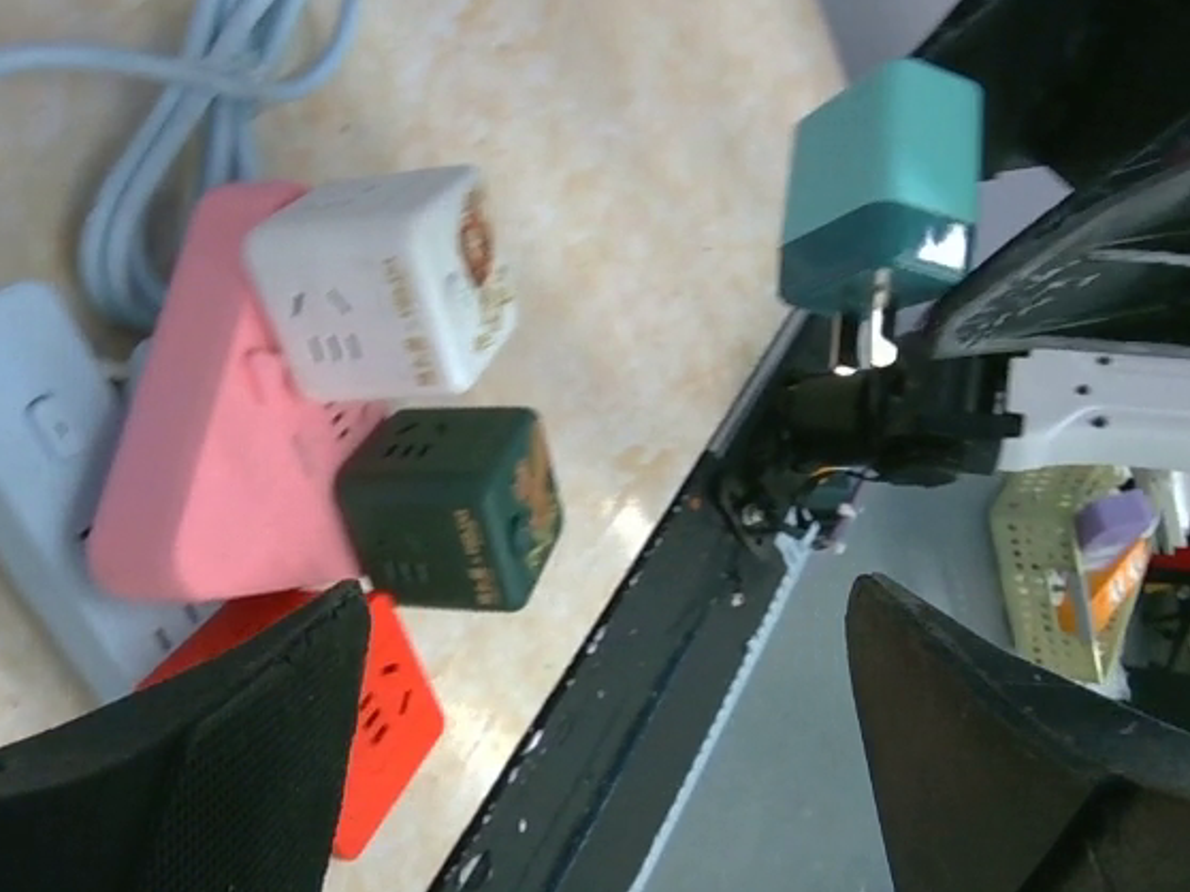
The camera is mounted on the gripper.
Query: Please provide the camera-relative position of the plug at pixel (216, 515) as an (x, y, z) triple in centimeters, using the convention x right, y down, z forward.
Result: (-11.0, 1.0, 25.6)
Query: What is the camera-relative position of the white cube socket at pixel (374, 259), in centimeters, with the axes x right, y down, z forward?
Result: (-6.5, -6.0, 25.1)
